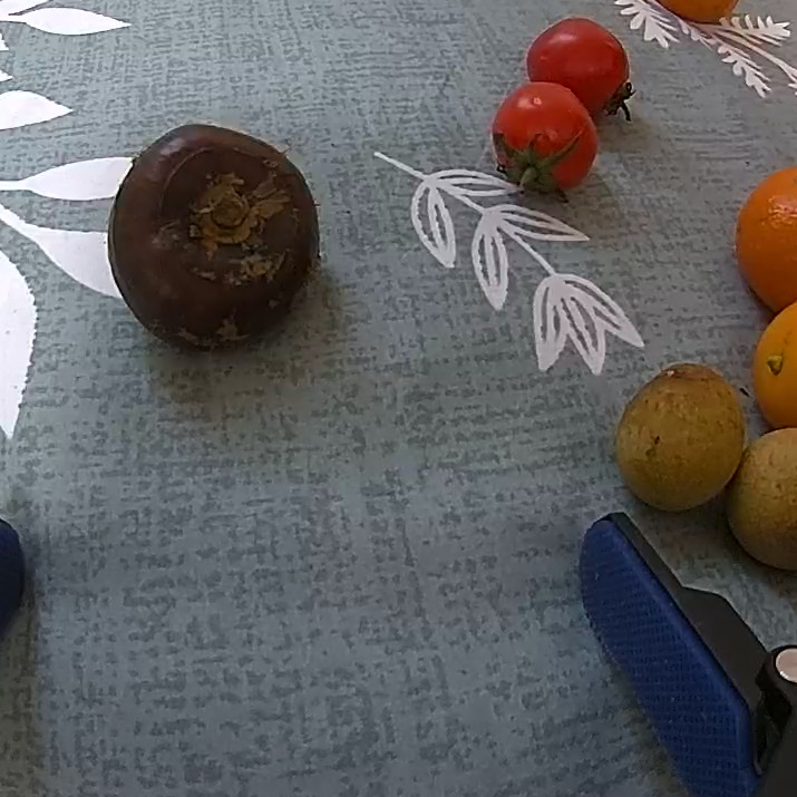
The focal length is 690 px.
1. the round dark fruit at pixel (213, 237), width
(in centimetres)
3.9
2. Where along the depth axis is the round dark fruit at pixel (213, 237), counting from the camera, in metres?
0.124
